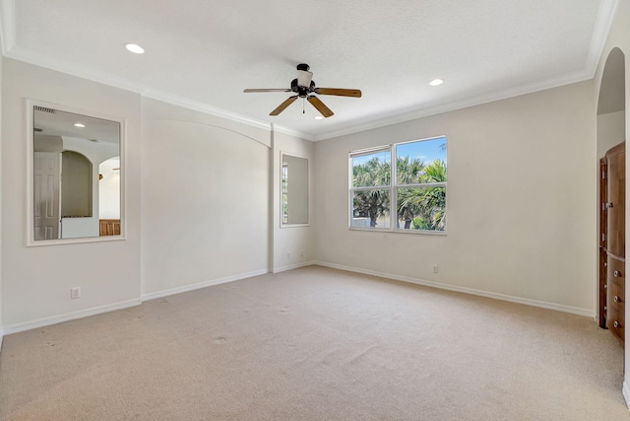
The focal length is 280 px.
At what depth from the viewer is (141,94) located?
11.9 feet

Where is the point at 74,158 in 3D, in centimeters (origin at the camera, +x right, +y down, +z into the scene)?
(-269, -58, 315)

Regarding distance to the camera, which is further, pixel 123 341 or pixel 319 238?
pixel 319 238

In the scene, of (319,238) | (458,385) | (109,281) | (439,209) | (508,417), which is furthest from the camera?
(319,238)

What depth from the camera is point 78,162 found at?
3164 millimetres

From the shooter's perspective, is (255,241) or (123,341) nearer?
(123,341)

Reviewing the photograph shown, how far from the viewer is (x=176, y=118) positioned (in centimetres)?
400

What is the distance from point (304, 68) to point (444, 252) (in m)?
3.27

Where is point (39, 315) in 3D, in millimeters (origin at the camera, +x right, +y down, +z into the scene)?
(-2830, 1073, 2902)

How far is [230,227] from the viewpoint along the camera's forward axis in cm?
477

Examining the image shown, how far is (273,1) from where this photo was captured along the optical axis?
6.96 ft

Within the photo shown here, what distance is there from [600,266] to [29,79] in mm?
6200

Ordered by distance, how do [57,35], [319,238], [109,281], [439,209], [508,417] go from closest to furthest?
[508,417] < [57,35] < [109,281] < [439,209] < [319,238]

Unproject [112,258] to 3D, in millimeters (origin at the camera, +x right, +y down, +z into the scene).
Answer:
(-2435, 581, 3396)

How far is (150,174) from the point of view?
381 centimetres

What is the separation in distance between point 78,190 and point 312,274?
3.58 m

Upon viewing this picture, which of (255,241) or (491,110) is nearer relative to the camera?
(491,110)

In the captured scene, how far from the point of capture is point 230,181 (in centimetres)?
476

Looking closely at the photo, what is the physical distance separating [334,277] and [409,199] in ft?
6.13

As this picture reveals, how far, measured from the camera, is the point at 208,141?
4.45 meters

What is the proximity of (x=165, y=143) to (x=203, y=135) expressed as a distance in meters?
0.59

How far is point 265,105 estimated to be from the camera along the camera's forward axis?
14.0 feet

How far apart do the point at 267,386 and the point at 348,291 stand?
2.38 m
